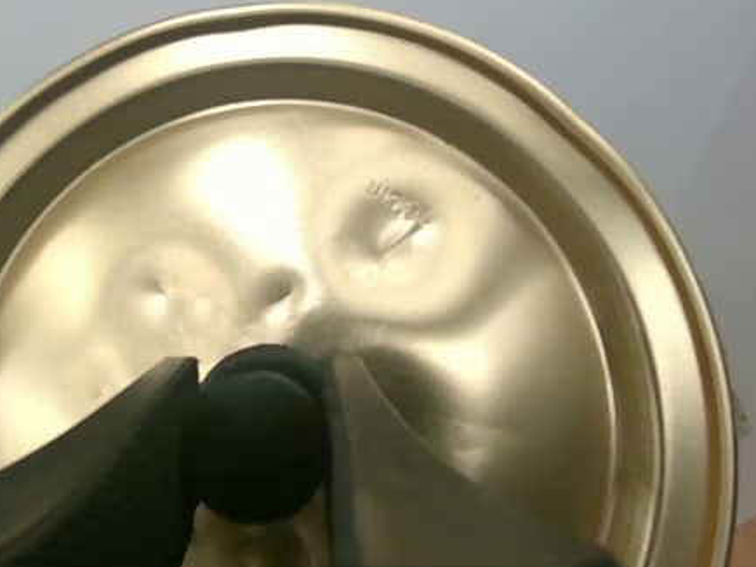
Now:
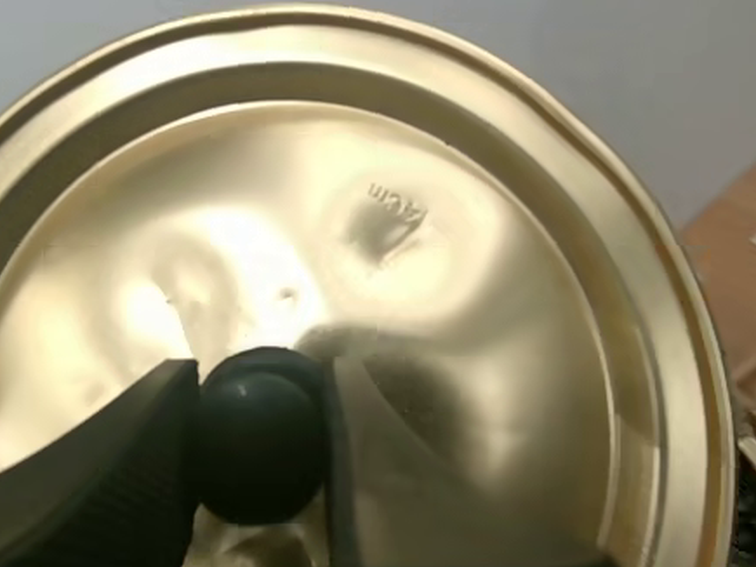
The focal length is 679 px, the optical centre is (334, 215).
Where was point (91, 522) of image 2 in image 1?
on the gripper
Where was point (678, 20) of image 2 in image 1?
out of view
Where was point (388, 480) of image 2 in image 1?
on the gripper
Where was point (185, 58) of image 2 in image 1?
moved
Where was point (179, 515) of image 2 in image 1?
on the gripper
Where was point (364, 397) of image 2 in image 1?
on the gripper
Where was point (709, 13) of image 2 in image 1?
out of view
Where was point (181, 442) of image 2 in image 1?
on the gripper
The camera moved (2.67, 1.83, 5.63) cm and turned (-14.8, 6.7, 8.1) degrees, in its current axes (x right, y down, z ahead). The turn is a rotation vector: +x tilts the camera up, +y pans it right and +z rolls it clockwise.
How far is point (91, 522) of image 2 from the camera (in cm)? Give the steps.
Match in image 1: it moves with the camera, so can't triangulate
Depth by eye ≈ 7.4 cm
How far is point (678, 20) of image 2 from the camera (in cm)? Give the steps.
Match in image 1: out of view, so can't triangulate
Depth by eye ≈ 52.0 cm
